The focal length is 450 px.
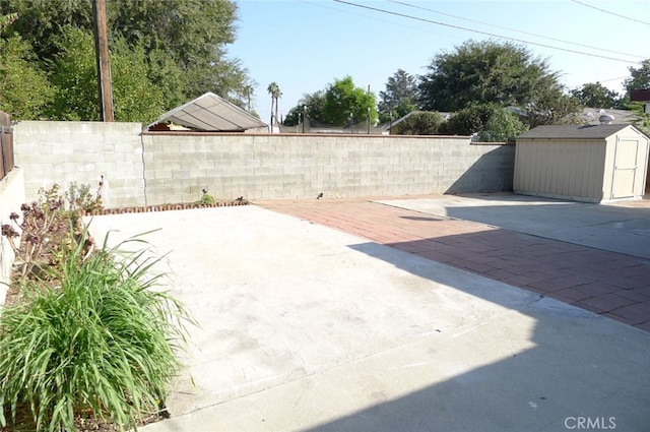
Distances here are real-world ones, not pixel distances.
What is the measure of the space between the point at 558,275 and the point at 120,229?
643 centimetres

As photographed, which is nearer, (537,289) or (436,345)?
(436,345)

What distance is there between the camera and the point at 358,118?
39688mm

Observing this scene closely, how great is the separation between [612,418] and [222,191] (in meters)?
8.79

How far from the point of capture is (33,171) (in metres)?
8.17

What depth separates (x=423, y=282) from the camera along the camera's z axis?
192 inches

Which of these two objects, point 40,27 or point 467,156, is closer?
point 467,156

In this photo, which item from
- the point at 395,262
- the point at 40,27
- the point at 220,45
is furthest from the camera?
the point at 220,45

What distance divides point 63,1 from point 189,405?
745 inches

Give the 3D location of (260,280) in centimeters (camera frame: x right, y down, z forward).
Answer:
(-69, 69, 483)

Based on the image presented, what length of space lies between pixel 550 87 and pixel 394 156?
79.8 ft

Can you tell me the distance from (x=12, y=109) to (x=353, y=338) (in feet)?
38.1

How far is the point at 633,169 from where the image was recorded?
12.9 m

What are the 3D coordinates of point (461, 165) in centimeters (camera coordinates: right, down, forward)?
(421, -157, 1384)

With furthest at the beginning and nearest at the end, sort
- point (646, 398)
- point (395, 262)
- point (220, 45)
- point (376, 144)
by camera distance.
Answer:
point (220, 45)
point (376, 144)
point (395, 262)
point (646, 398)

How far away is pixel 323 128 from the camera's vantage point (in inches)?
793

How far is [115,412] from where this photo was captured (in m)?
2.17

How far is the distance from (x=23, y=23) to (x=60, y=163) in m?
12.1

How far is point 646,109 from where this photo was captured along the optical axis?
41.2 ft

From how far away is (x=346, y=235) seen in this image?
281 inches

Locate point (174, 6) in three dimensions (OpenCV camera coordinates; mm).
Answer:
(-6345, -8802, 18875)

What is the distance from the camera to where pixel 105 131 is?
28.8 ft

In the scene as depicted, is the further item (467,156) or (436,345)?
(467,156)
